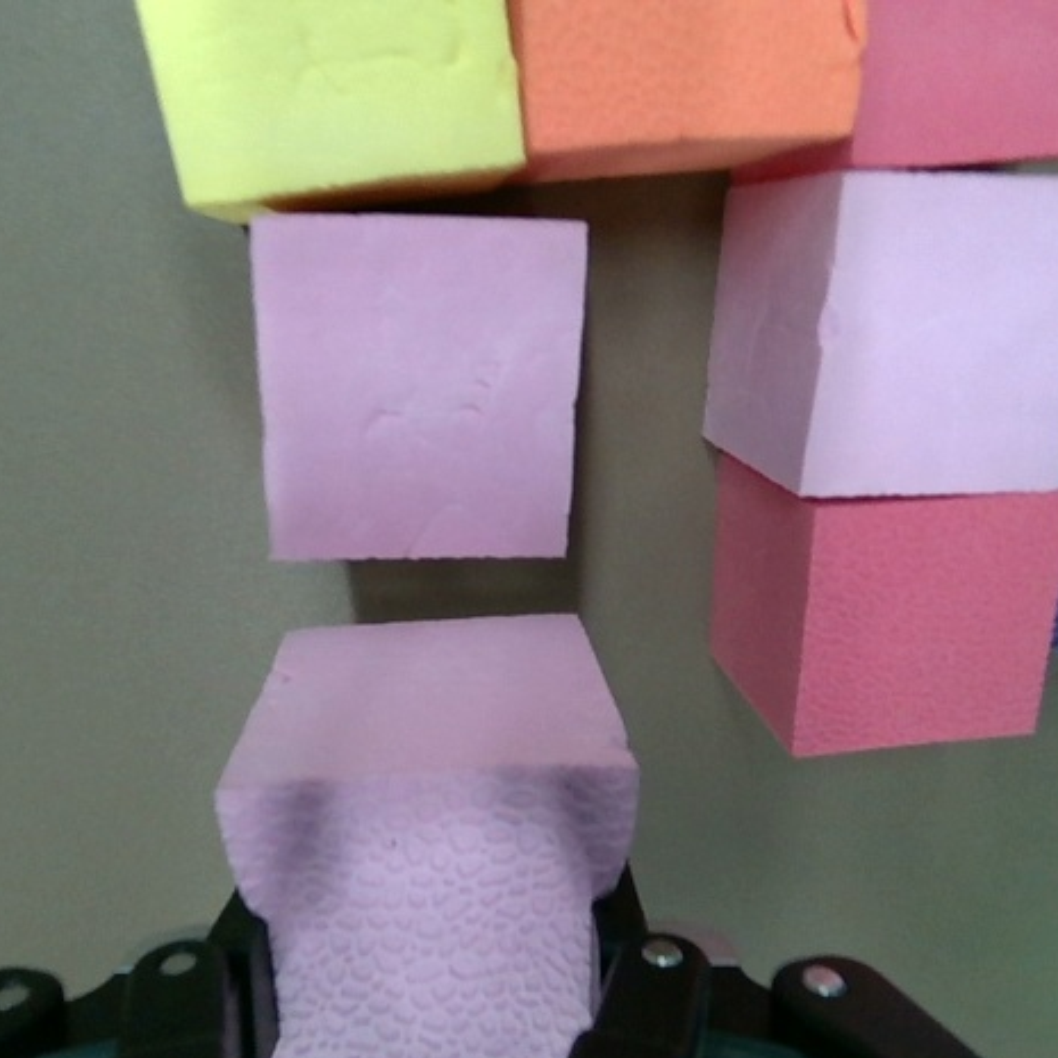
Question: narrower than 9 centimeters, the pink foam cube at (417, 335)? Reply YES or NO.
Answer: YES

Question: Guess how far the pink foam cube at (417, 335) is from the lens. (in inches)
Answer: Its depth is about 6.2 inches.

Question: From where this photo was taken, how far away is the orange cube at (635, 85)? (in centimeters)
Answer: It's roughly 14.6 centimeters from the lens.

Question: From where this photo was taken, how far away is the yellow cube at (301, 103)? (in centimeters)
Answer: About 14.2 centimeters from the camera.

